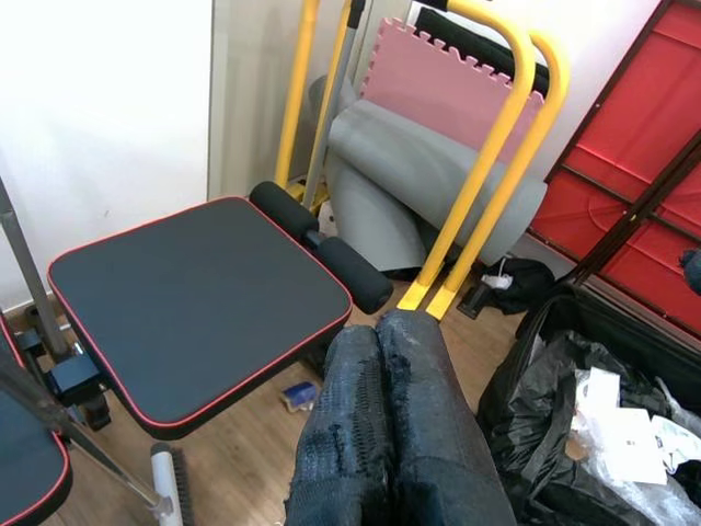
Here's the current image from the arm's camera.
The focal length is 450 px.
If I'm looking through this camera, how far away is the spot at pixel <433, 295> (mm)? 1211 mm
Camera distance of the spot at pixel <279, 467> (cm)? 84.3 cm
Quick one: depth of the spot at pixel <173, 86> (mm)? 839 mm
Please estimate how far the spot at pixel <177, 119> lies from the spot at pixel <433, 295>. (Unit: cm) 75.5 cm
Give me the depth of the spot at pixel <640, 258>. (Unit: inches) 42.8 in
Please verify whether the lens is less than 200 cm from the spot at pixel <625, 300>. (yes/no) Yes
